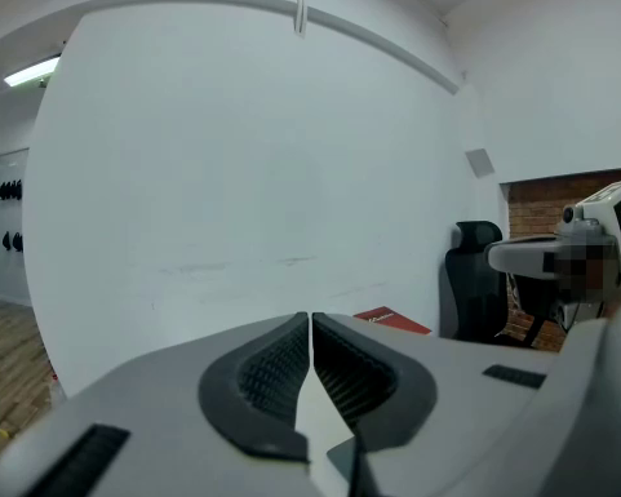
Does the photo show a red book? yes
